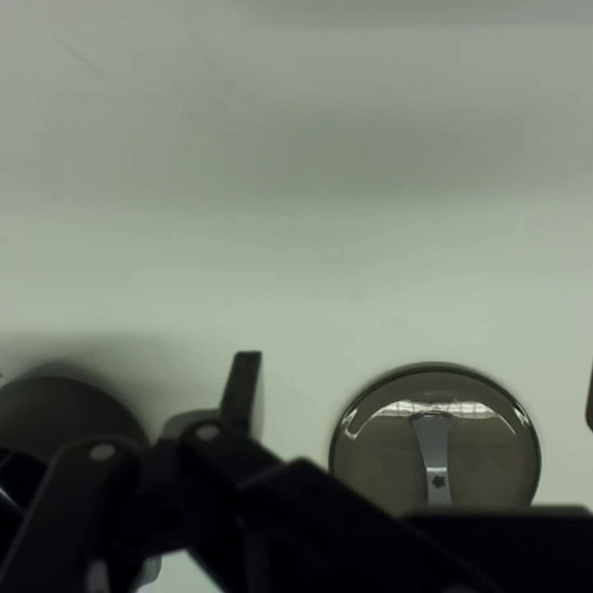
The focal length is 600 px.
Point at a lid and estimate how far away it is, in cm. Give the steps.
Location: (385, 458)
Edge pixels: (330, 442), (536, 433)
Size in pixels = √((536 - 330)² + (442 - 433)²) = 206 px
True size ≈ 11.1 cm
Depth = focal length × true size / size in pixels = 600 × 11.1 / 206 = 32.3 cm
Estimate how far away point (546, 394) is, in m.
0.322
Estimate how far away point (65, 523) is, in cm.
9.1
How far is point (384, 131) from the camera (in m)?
0.295
